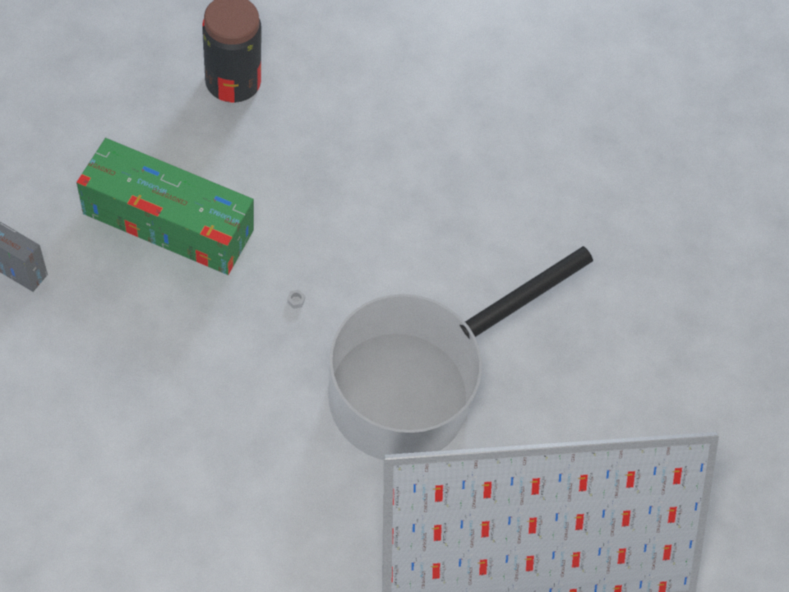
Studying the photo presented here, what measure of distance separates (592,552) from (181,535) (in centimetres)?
44.8

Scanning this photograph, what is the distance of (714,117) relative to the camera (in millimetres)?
1874

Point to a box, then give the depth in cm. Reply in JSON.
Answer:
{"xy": [166, 205], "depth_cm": 165.1}

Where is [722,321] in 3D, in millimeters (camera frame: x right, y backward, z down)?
(403, -1728, 32)

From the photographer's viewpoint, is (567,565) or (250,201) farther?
(250,201)

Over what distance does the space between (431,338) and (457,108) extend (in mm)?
349

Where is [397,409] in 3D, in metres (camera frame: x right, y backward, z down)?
(0.003, -1.631, 0.131)

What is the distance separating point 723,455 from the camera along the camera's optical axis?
1644 mm

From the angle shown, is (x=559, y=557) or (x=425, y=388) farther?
(x=425, y=388)

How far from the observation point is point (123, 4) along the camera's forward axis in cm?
187.7

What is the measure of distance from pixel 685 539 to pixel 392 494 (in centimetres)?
33.1

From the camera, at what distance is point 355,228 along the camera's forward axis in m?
1.745

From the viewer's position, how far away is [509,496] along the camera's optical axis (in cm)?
144.6

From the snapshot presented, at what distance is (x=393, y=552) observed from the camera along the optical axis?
1.460 metres

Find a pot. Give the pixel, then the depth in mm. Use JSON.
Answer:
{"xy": [417, 365], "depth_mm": 1660}

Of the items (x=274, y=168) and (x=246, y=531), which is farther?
(x=274, y=168)

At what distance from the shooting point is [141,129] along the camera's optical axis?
1.786 meters

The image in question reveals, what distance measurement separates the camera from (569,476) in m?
1.444

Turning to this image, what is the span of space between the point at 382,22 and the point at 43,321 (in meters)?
0.617
